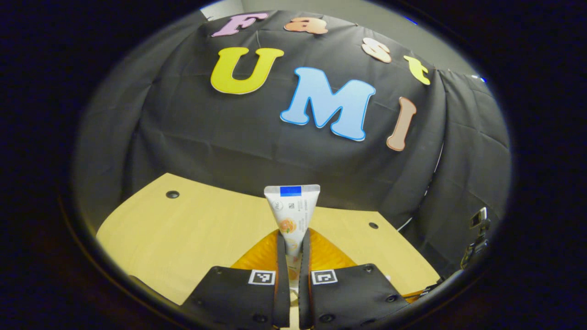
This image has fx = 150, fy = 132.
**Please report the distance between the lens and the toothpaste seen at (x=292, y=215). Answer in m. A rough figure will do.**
I'd estimate 0.10 metres.

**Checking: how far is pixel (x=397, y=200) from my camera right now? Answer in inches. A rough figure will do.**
Its depth is about 25 inches.

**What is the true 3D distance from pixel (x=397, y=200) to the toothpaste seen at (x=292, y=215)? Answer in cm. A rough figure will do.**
About 80 centimetres apart.

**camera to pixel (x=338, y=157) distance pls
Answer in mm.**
The depth is 575 millimetres.

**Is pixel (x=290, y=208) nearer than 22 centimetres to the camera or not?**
yes

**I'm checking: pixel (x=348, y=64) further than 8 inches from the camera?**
yes

